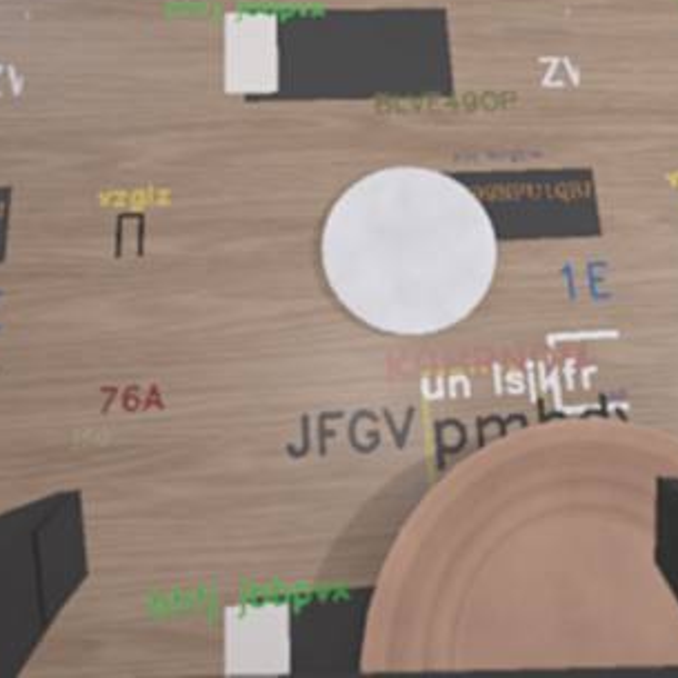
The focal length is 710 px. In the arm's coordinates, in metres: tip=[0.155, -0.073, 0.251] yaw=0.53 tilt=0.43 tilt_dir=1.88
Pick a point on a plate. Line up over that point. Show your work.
Plate: pixel (541, 556)
Where the gripper would land: (356, 485)
Offset right in the image ≈ 0.087 m
Offset up in the image ≈ -0.033 m
Image right, in the arm's axes = (cos(yaw), sin(yaw)) = (cos(0.53), sin(0.53)) = (0.863, 0.506)
Image up, in the arm's axes = (-sin(yaw), cos(yaw)) = (-0.506, 0.863)
Move = offset right × image right + offset up × image up = 0.087 × (0.863, 0.506) + (-0.033) × (-0.506, 0.863) = (0.092, 0.016) m
New position = tip + move = (0.155, -0.073) + (0.092, 0.016) = (0.247, -0.057) m
Distance to move = √(0.092² + 0.016²) = 0.093 m
Already lined up (within 0.02 m)? 0.093 ≥ 0.02, so no
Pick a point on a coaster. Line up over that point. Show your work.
Coaster: pixel (407, 252)
Where the gripper would land: (356, 485)
Offset right in the image ≈ 0.027 m
Offset up in the image ≈ 0.117 m
Image right, in the arm's axes = (cos(yaw), sin(yaw)) = (cos(0.53), sin(0.53)) = (0.863, 0.506)
Image up, in the arm's axes = (-sin(yaw), cos(yaw)) = (-0.506, 0.863)
Move = offset right × image right + offset up × image up = 0.027 × (0.863, 0.506) + 0.117 × (-0.506, 0.863) = (-0.036, 0.115) m
New position = tip + move = (0.155, -0.073) + (-0.036, 0.115) = (0.119, 0.042) m
Distance to move = √((-0.036)² + 0.115²) = 0.121 m
Already lined up (within 0.02 m)? 0.121 ≥ 0.02, so no
